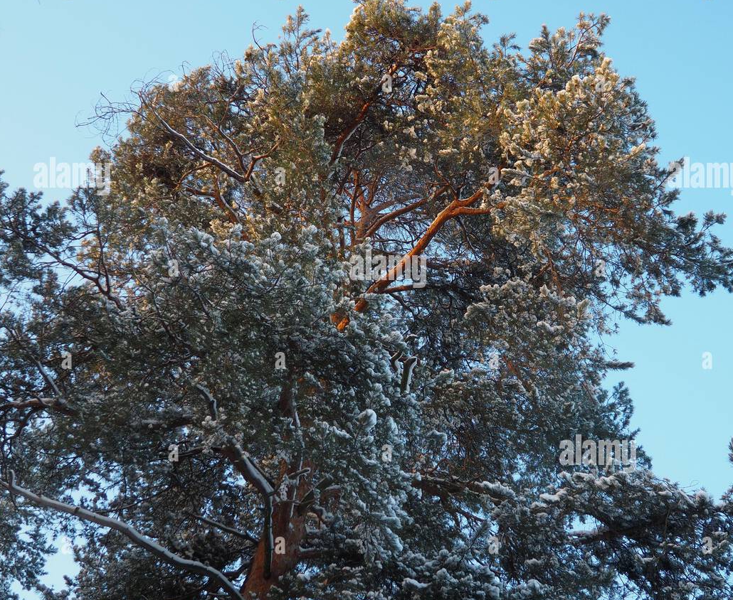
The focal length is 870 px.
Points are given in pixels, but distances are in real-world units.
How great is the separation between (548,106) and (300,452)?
4956 mm

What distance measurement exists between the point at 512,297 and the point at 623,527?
311cm

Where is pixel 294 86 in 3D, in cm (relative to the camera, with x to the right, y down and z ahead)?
(-98, -295, 1204)

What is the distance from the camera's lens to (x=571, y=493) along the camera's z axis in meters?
9.85

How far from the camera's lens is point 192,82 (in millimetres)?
13839

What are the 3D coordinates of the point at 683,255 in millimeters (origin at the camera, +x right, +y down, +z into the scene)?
(3974, -558, 10821)

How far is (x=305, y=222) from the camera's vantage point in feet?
35.5

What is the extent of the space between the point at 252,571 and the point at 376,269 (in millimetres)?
4450

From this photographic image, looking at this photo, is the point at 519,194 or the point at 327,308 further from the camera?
the point at 519,194

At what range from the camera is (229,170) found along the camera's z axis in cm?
1257

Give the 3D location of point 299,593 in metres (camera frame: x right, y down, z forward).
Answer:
(-0.73, 3.22, 9.57)

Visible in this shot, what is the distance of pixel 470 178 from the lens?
13111 mm

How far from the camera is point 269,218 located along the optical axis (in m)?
10.6

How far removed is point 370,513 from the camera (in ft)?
28.6

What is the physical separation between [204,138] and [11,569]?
7.07m

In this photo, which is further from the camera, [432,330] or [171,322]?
[432,330]

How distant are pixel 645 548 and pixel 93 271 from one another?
24.8 ft

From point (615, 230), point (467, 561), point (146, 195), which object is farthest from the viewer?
point (146, 195)

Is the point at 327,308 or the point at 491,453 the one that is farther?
the point at 491,453

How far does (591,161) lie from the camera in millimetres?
10045

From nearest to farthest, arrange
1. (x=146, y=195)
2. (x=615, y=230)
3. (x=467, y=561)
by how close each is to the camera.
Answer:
(x=467, y=561) → (x=615, y=230) → (x=146, y=195)

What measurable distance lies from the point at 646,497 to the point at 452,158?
5419 mm

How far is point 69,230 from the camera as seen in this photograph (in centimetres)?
1061
